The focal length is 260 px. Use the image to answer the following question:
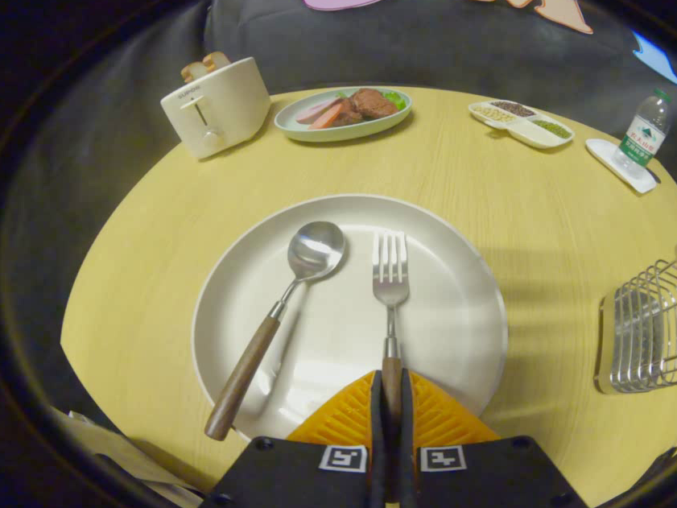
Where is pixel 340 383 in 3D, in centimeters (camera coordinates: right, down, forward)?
(-0.2, 9.9, 15.9)

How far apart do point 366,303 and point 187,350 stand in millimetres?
180

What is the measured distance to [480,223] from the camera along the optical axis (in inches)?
8.36

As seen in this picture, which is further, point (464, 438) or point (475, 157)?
point (475, 157)

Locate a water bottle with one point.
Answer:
(643, 135)

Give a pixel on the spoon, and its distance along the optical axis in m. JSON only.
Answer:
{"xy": [278, 315], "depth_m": 0.173}

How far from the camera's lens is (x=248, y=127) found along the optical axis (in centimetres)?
36.8

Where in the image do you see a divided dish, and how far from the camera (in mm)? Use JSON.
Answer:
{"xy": [522, 123], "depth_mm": 289}

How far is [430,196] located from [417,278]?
10.8cm

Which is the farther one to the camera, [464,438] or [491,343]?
[491,343]

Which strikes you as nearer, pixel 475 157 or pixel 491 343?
pixel 491 343

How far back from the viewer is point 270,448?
6.2 centimetres

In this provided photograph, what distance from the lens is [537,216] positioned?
7.98 inches

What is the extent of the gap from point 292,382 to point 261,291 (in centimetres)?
8.5

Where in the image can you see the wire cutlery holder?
[661,323]

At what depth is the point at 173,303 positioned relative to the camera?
243 millimetres

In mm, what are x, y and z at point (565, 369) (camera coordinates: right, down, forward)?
(162, 96, 121)

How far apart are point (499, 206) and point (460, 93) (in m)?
0.398

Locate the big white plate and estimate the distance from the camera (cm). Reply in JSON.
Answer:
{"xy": [456, 330], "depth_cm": 15.7}

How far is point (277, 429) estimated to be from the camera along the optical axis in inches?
5.29

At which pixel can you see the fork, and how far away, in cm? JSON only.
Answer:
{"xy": [390, 276], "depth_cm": 18.7}

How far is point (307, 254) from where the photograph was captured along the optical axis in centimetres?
20.7

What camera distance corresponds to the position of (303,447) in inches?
2.49
